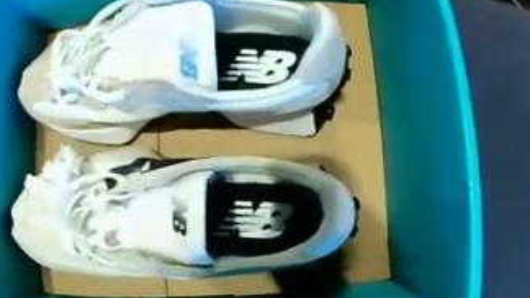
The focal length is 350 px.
Would pushing the shoebox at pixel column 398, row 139 to the left, as seen from the camera, move it toward the white shoe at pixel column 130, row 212?
=> yes
One person says the shoebox is left of the dark insole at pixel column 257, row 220 in the camera view; another says right. Which word did the correct person use: left or right?
=> right
In image coordinates where y increases downward, which object has the smaller y value: the shoebox or the white shoe?
=> the shoebox
In this frame rotated by 180 degrees, is the dark insole to the right or left of the white shoe?
=> left
